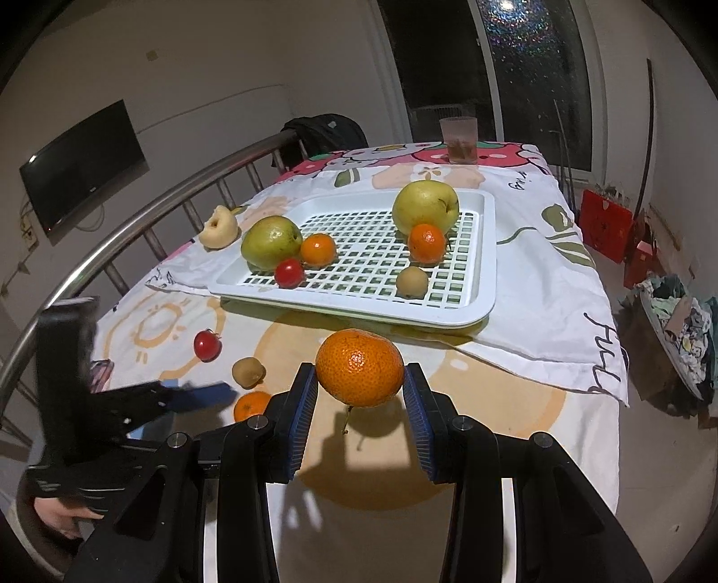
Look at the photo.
proximity winner point <545, 103> vs point <463, 232> ... point <463, 232>
distance camera to point <443, 187> (centimetres) ... 26.5
range to point <394, 88> (centimetres) ... 164.6
camera range to point <442, 480> (centimetres) ... 6.3
point <366, 178>/point <342, 334> farther from lens ... point <366, 178>
Distance (point <342, 334>, point <394, 88>) (centimetres) ... 225.1
